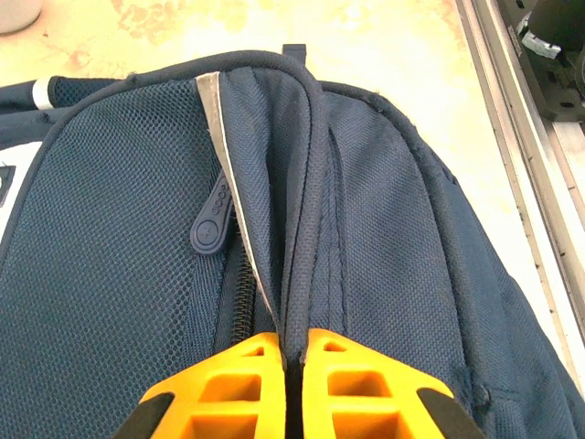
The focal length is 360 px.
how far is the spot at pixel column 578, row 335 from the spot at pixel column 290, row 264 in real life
Around 232 mm
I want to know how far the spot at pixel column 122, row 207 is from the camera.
Around 132 mm
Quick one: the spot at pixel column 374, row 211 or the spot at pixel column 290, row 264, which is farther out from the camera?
The spot at pixel column 374, row 211
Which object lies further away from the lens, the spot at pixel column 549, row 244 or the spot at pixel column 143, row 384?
The spot at pixel column 549, row 244
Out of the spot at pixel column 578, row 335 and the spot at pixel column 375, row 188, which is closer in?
The spot at pixel column 375, row 188
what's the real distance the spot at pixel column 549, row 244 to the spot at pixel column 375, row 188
Around 213 mm
